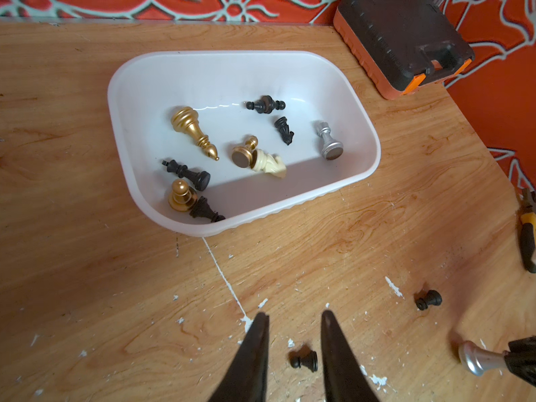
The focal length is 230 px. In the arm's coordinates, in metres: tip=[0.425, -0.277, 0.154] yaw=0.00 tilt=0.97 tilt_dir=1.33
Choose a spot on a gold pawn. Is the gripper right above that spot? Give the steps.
Gold pawn: at (178, 195)
Going straight down, the gripper lands at: (246, 317)
Gap right in the image: about -0.074 m
Gap up in the image: about 0.094 m
Image right, in the arm's axes = (cos(yaw), sin(yaw)) = (cos(0.00), sin(0.00)) = (1.000, 0.000)
Image up, in the arm's axes = (-sin(yaw), cos(yaw)) = (0.000, 1.000)
Move = gap right * image right + gap up * image up = -0.074 * (1.000, 0.000) + 0.094 * (0.000, 1.000) = (-0.074, 0.094) m
Goal = tip + move = (0.425, -0.277) + (-0.074, 0.094) = (0.351, -0.183) m
Length of the move = sqrt((-0.074)^2 + 0.094^2) = 0.120 m
Lined up (within 0.02 m)? 0.120 >= 0.02, so no
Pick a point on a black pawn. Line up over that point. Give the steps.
Black pawn: at (305, 359)
Going straight down, the gripper lands at: (246, 317)
Gap right in the image: about 0.055 m
Gap up in the image: about -0.033 m
Image right, in the arm's axes = (cos(yaw), sin(yaw)) = (cos(0.00), sin(0.00)) = (1.000, 0.000)
Image up, in the arm's axes = (-sin(yaw), cos(yaw)) = (0.000, 1.000)
Move = gap right * image right + gap up * image up = 0.055 * (1.000, 0.000) + (-0.033) * (0.000, 1.000) = (0.055, -0.033) m
Goal = tip + move = (0.425, -0.277) + (0.055, -0.033) = (0.480, -0.310) m
Length of the move = sqrt(0.055^2 + (-0.033)^2) = 0.064 m
Lined up before the move (within 0.02 m)? 0.064 >= 0.02, so no
